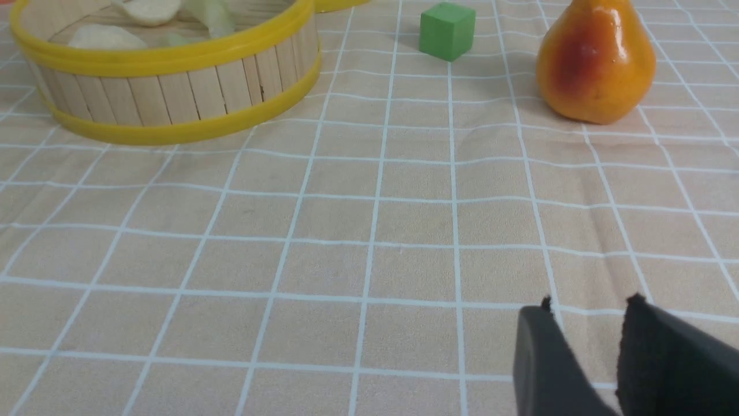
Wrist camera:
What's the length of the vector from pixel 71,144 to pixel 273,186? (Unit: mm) approximately 161 millimeters
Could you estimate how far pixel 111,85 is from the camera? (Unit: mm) approximately 349 millimeters
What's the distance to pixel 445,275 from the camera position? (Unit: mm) approximately 282 millimeters
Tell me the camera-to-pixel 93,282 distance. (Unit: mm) approximately 283 millimeters
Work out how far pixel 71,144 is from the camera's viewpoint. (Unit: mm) approximately 381 millimeters
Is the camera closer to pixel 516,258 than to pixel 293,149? yes
